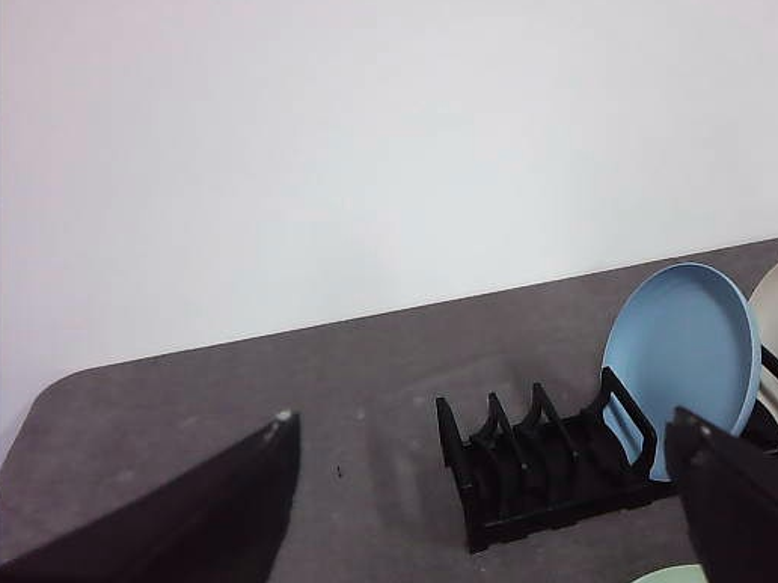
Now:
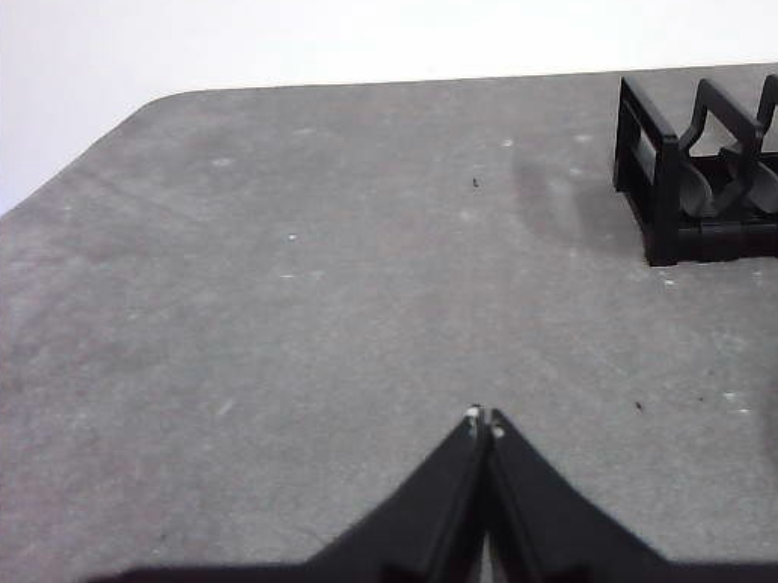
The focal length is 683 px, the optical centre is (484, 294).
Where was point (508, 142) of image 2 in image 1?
[361, 413]
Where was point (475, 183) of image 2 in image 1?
[339, 472]
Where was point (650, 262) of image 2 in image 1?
[470, 550]
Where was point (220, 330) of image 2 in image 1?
out of view
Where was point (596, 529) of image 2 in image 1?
on the gripper
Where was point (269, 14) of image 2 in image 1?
[141, 305]
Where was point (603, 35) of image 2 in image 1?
[425, 278]
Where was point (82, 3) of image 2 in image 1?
out of view
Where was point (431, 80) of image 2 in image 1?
[290, 330]
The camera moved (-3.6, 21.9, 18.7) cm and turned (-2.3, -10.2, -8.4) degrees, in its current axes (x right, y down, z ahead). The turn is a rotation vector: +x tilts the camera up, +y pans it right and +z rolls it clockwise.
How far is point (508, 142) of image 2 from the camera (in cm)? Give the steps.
Same point in image 1: (361, 413)
Lens distortion: small
Without the rotation = (361, 413) rotated by (2.3, 10.2, 8.4) degrees = (470, 373)
Shift in y = 373 - 142 = 231 px
Pixels from centre = 373 - 294 = 79 px
Depth = (focal length × move down - pixels from centre × move ahead) / shift = (683 × 21.9 - 79 × 18.7) / 231 = (14957.7 - 1477.3) / 231 = 13480.4 / 231 = 58.4 cm
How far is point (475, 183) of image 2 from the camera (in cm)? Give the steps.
Same point in image 1: (339, 472)
Lens distortion: small
Without the rotation = (339, 472) rotated by (2.3, 10.2, 8.4) degrees = (442, 426)
Shift in y = 426 - 183 = 243 px
Pixels from centre = 426 - 294 = 132 px
Depth = (focal length × move down - pixels from centre × move ahead) / shift = (683 × 21.9 - 132 × 18.7) / 243 = (14957.7 - 2468.4) / 243 = 12489.3 / 243 = 51.4 cm
